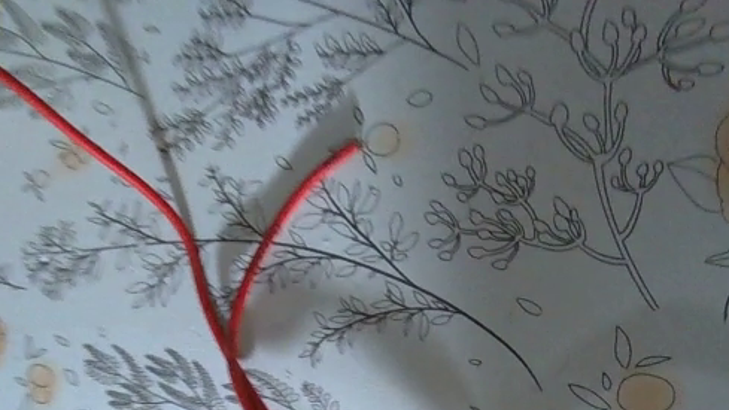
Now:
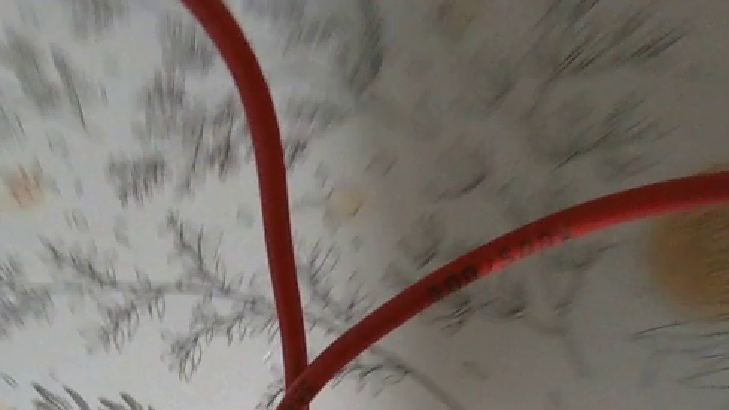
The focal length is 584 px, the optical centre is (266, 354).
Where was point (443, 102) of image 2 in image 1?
[482, 27]
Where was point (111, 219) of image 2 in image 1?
[154, 177]
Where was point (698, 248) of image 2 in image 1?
out of view
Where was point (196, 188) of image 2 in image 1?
[234, 141]
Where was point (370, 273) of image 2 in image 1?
[412, 211]
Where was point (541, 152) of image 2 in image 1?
[592, 69]
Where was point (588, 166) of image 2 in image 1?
[645, 78]
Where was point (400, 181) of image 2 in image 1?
[440, 113]
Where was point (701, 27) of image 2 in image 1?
out of view
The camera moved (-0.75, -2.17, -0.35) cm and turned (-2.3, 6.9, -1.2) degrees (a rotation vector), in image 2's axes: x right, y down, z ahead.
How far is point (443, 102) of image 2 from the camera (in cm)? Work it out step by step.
Match in image 1: (482, 27)
Lens distortion: small
Without the rotation = (482, 27) rotated by (2.3, -6.9, 1.2) degrees = (416, 12)
Parallax in y = 12 - 102 = -90 px
Pixels from centre = 12 - 354 = -342 px
Depth = (focal length * move down - pixels from centre * move ahead) / parallax = (584 * (-2.17) - (-342) * (-0.35)) / (-90) = (-1267.28 - 119.7) / (-90) = -1386.98 / (-90) = 15.4 cm
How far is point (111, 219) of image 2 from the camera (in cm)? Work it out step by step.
Match in image 1: (154, 177)
Lens distortion: small
Without the rotation = (154, 177) rotated by (2.3, -6.9, 1.2) degrees = (81, 142)
Parallax in y = 142 - 219 = -77 px
Pixels from centre = 142 - 354 = -212 px
Depth = (focal length * move down - pixels from centre * move ahead) / parallax = (584 * (-2.17) - (-212) * (-0.35)) / (-77) = (-1267.28 - 74.2) / (-77) = -1341.48 / (-77) = 17.4 cm
